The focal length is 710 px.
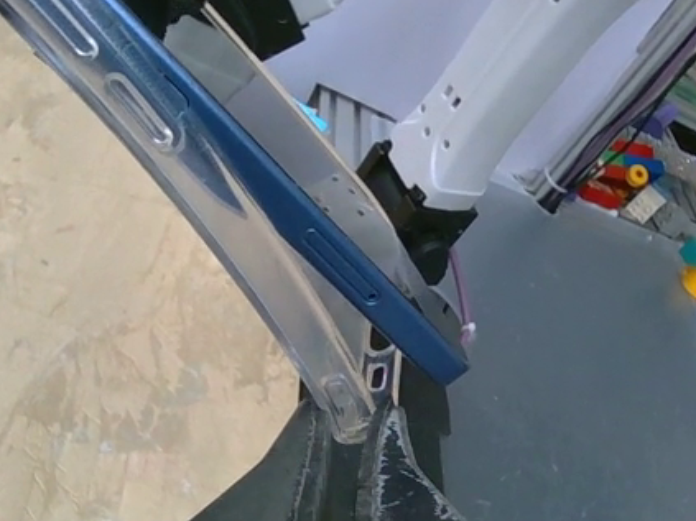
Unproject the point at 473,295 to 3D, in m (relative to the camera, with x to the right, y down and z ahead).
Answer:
(0.121, 0.034, 0.674)

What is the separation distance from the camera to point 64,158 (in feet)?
1.87

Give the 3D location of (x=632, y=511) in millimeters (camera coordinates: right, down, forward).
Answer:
(243, 215, 577)

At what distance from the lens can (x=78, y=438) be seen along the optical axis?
0.42 meters

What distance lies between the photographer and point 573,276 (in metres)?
0.78

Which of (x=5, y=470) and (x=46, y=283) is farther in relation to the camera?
(x=46, y=283)

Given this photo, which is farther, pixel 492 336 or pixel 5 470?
pixel 492 336

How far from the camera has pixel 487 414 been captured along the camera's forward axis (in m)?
0.58

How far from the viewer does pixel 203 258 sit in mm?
564

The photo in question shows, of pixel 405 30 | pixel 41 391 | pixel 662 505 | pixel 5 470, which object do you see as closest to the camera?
pixel 5 470

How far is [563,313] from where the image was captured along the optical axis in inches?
28.47

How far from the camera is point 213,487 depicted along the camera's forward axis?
1.446 feet

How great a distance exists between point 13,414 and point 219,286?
0.587 feet

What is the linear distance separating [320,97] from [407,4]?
0.14 metres

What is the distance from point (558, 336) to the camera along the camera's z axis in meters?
0.69

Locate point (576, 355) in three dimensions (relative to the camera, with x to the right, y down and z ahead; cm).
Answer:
(22.7, 9.5, 68.4)

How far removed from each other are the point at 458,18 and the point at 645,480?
48.7 cm

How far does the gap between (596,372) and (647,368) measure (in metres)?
0.08

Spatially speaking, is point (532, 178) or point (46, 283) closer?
point (46, 283)

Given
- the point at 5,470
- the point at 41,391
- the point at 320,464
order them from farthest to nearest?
the point at 41,391
the point at 5,470
the point at 320,464

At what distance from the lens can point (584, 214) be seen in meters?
0.89

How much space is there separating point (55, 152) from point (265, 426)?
0.28m

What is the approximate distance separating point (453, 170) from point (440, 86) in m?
0.05
